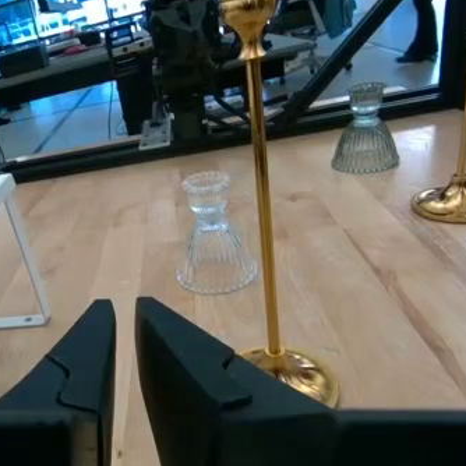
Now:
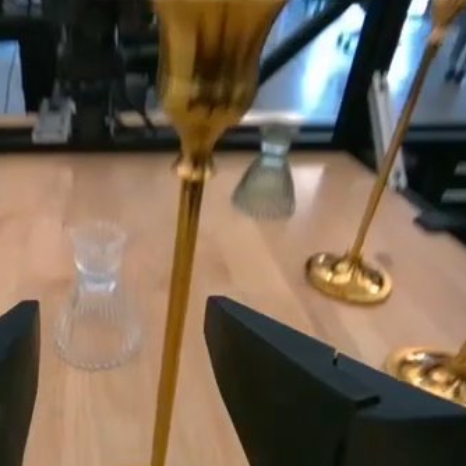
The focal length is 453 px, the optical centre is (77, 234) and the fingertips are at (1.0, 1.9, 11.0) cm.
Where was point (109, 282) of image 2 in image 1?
[221, 223]
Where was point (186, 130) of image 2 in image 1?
[241, 28]
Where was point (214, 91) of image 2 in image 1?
out of view
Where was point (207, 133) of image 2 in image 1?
[254, 25]
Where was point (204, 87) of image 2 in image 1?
out of view
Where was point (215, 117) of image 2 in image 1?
[256, 14]
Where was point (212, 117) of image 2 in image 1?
[254, 14]
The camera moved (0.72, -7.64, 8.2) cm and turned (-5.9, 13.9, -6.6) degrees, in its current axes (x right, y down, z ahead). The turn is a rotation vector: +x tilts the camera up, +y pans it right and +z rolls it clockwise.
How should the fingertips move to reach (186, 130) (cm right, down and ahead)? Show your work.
In image 1: (241, 28)
Lens distortion: small
With the camera's turn undone = (241, 28) rotated by (5.9, -13.9, 6.6) degrees = (154, -2)
Parallax in y = -2 - 130 = -132 px
Pixels from centre = -2 - 234 = -236 px
Depth = (focal length * move down - pixels from centre * move ahead) / parallax = (453 * (-7.64) - (-236) * 8.2) / (-132) = (-3460.92 - (-1935.2)) / (-132) = -1525.72 / (-132) = 11.6 cm
Right of the camera = (x - centre x) * depth / focal length = (186 - 77) * 11.6 / 453 = 2.8 cm
Down from the camera = (y - centre y) * depth / focal length = (130 - 234) * 11.6 / 453 = -2.7 cm
From the fingertips = (right, down, depth) - fingertips = (2.8, -2.7, 11.6) - (1.0, 1.9, 11.0) = (1.8, -4.6, 0.6) cm
Would the fingertips close on that exact spot? no
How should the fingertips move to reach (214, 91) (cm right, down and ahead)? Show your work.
In image 1: out of view, so can't triangulate
Estimated depth: about 9.9 cm
Right of the camera = (x - centre x) * depth / focal length = (214 - 77) * 9.9 / 453 = 3.0 cm
Down from the camera = (y - centre y) * depth / focal length = (91 - 234) * 9.9 / 453 = -3.1 cm
From the fingertips = (right, down, depth) - fingertips = (3.0, -3.1, 9.9) - (1.0, 1.9, 11.0) = (2.0, -5.0, -1.1) cm
Would the fingertips close on that exact spot? no
